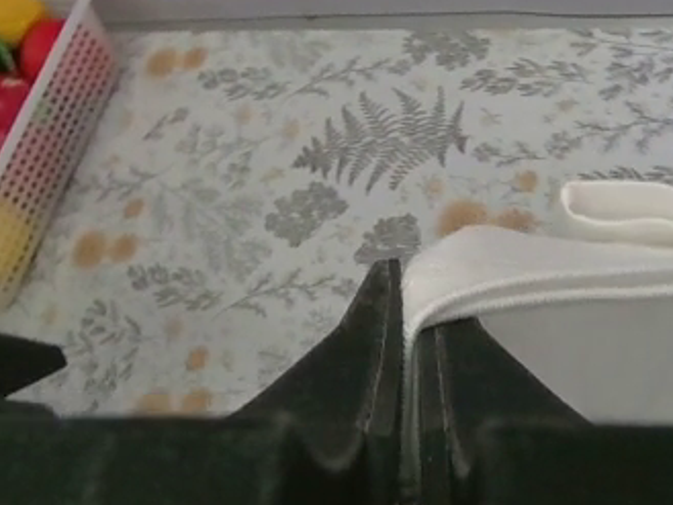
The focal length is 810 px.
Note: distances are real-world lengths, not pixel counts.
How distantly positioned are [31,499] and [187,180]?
727 millimetres

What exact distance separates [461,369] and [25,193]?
718 mm

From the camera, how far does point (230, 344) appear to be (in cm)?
66.0

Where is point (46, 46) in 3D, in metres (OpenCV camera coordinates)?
(-0.272, -0.195, 0.770)

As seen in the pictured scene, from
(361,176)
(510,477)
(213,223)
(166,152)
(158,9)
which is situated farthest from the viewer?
(158,9)

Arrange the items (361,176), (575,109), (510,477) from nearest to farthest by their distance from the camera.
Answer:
1. (510,477)
2. (575,109)
3. (361,176)

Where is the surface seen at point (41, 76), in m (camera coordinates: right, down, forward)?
(-0.256, -0.155, 0.719)

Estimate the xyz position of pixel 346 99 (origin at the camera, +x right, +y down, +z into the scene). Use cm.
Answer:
(0.9, -13.5, 70.1)

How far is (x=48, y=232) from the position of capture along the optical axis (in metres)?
0.798

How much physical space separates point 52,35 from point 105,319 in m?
0.277

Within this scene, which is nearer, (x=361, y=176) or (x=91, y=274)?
(x=361, y=176)

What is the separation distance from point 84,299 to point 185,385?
0.478ft

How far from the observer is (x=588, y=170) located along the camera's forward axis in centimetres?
57.7

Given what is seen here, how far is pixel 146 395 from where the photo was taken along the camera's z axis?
678mm

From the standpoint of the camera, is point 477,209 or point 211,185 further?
point 211,185

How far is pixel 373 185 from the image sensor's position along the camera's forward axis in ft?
2.153

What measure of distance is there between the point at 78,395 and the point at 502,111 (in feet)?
1.385

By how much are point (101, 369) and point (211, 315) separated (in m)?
0.109

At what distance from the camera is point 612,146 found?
22.68 inches

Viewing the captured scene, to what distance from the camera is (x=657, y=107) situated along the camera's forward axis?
0.571m

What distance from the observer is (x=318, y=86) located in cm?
72.2

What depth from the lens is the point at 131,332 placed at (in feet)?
2.325
